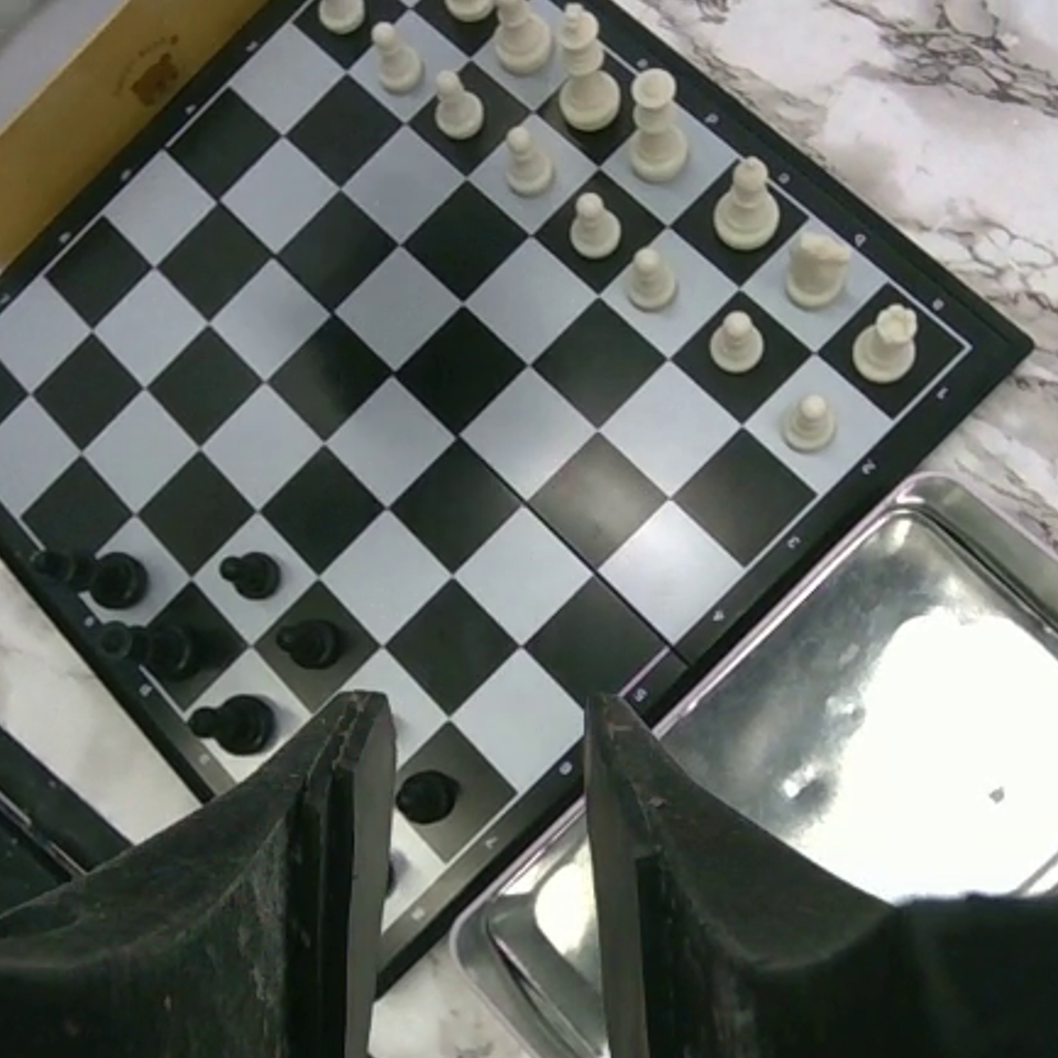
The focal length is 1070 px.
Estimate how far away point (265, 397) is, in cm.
35.6
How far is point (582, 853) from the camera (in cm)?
32.5
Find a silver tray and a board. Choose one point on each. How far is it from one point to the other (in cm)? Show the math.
Silver tray: at (944, 722), depth ≈ 31.5 cm
Board: at (304, 362), depth ≈ 35.5 cm
Difference in the image plane ≈ 23.0 cm
Depth difference = 35.5 - 31.5 = 4.0 cm
Total distance = √(difference in the image plane² + depth difference²) = √(23.0² + 4.0²) = 23.3 cm
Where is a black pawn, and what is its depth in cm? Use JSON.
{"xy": [238, 722], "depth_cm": 32.7}
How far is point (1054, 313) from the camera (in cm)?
33.0
